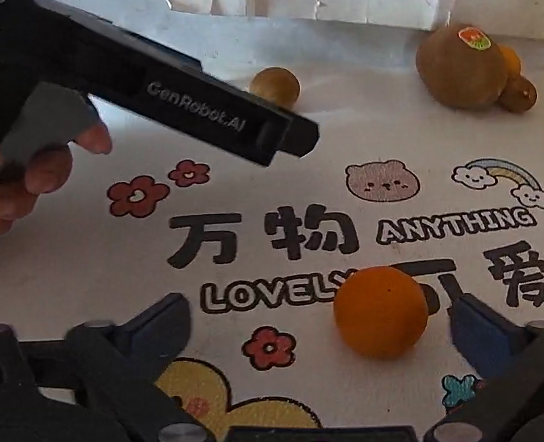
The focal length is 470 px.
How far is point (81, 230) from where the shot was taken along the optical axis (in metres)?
0.211

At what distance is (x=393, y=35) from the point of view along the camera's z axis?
1.011 ft

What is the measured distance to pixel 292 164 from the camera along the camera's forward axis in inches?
9.67

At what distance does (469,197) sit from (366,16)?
0.146 meters

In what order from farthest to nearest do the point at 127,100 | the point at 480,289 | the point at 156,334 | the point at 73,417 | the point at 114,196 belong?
1. the point at 114,196
2. the point at 480,289
3. the point at 127,100
4. the point at 156,334
5. the point at 73,417

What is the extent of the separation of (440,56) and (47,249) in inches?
9.95

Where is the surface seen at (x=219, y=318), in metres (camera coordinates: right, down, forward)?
(-0.020, 0.038, 0.179)

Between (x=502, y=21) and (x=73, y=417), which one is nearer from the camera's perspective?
(x=73, y=417)

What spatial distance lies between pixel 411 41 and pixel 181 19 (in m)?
0.165

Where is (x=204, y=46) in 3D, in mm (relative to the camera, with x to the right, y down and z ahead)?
(-49, -122, 313)

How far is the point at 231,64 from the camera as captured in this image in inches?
12.63

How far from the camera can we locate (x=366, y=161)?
0.811 feet

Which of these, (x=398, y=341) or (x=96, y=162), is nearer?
(x=398, y=341)

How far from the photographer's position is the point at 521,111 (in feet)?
0.927

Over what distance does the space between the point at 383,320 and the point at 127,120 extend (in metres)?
0.198

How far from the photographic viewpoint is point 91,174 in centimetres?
23.9

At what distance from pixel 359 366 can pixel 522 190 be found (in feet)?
0.469

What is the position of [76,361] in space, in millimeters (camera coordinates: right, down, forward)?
(-35, 25, 76)

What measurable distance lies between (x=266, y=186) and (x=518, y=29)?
0.243 metres

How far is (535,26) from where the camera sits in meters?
0.304

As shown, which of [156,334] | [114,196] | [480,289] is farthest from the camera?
[114,196]

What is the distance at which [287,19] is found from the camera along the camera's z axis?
0.984ft
